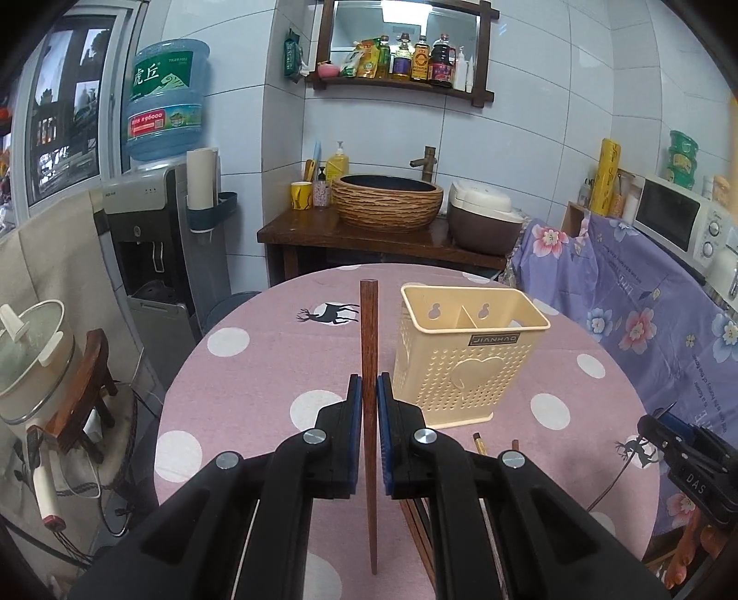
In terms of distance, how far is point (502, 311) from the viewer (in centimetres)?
29.9

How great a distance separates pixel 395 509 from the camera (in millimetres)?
226

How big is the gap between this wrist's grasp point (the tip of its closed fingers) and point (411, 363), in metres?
0.122

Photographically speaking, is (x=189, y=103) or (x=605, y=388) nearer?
(x=605, y=388)

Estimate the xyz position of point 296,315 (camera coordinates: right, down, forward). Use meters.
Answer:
(-0.126, 0.009, 0.481)

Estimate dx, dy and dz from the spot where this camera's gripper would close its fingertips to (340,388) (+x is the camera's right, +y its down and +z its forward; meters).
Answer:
(-0.037, 0.067, 0.226)

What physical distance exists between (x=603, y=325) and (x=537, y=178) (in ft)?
2.386

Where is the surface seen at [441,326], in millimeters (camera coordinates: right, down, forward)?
(77, 18, 299)

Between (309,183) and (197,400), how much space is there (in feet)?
3.184

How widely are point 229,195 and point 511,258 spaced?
92.8 cm

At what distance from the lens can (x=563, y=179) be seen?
102.2 centimetres

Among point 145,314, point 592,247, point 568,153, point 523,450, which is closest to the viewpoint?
point 523,450

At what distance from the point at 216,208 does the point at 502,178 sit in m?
1.148

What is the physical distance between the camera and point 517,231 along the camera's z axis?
0.751m

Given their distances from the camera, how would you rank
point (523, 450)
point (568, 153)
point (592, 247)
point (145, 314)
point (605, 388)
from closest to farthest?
1. point (523, 450)
2. point (605, 388)
3. point (145, 314)
4. point (592, 247)
5. point (568, 153)

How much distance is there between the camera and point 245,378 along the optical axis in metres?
0.351

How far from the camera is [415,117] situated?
97.8cm

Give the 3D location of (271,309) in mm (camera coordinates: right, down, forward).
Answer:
(-175, 0, 485)

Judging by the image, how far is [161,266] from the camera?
0.690 meters

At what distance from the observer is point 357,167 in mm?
1120

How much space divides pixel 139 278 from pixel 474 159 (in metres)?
1.402

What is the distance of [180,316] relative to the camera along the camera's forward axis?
2.475ft

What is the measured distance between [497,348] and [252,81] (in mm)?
959

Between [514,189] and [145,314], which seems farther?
[514,189]

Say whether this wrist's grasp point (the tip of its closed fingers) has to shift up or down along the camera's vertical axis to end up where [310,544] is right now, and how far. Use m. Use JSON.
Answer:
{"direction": "down", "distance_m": 0.180}

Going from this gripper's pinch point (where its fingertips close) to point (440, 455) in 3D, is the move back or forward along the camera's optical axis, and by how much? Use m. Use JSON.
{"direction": "back", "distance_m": 0.065}

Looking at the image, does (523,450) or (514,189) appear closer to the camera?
(523,450)
